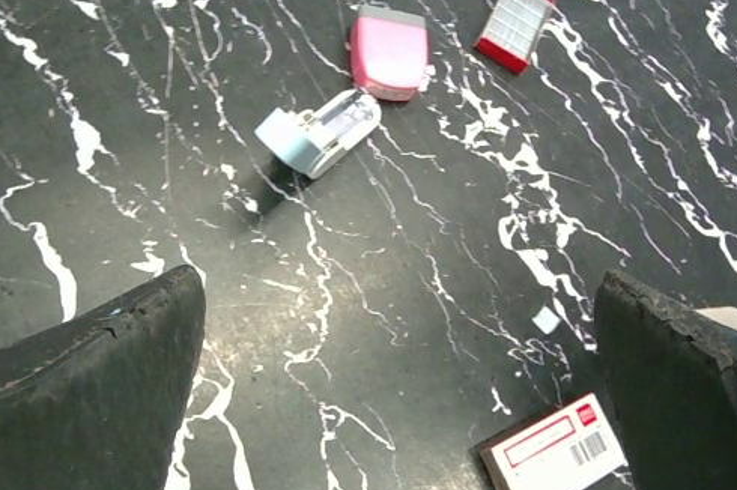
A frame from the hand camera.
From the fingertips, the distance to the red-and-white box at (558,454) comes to 217 mm.
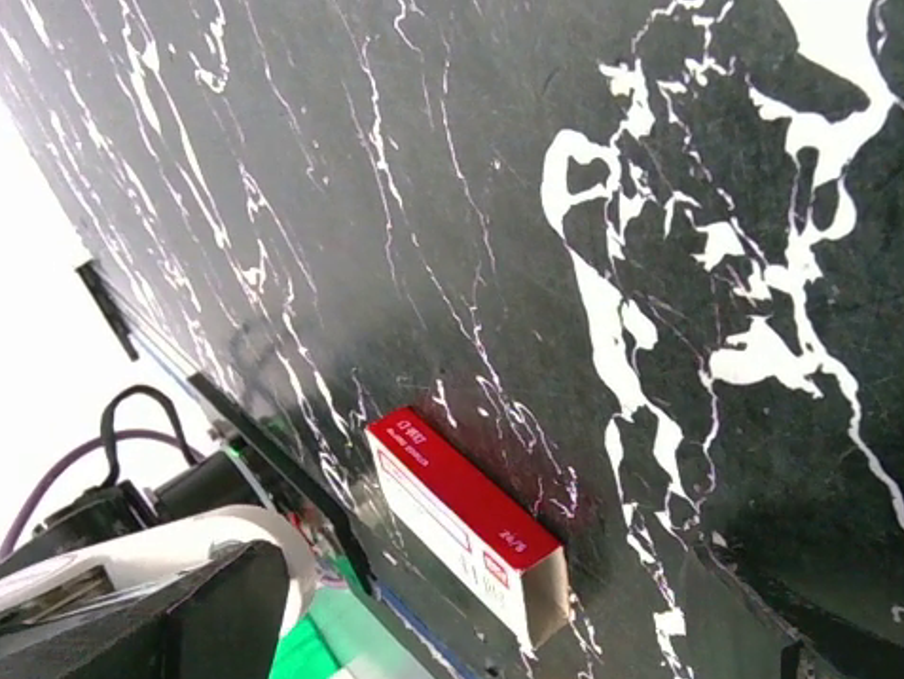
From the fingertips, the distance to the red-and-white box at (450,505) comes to 64 mm.
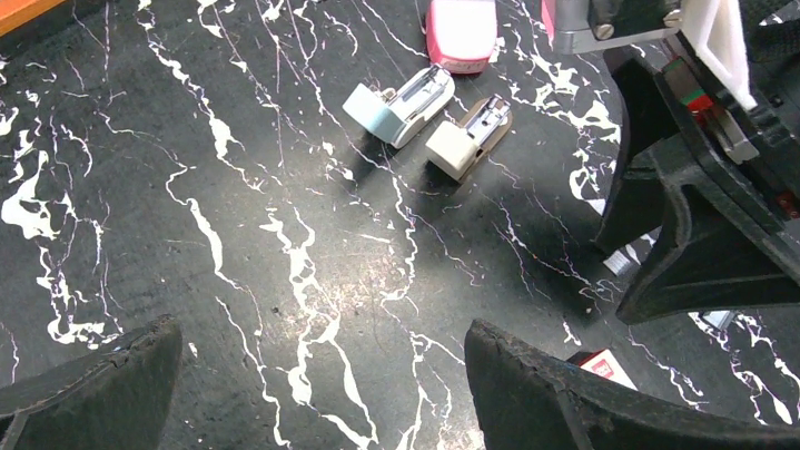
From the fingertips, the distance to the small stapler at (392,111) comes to 140 mm.
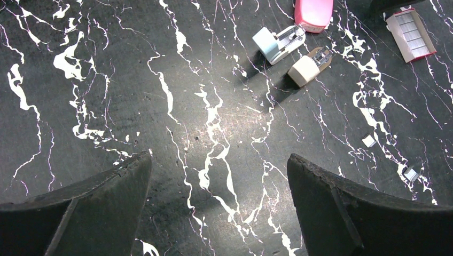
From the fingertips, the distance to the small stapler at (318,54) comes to 205 mm.
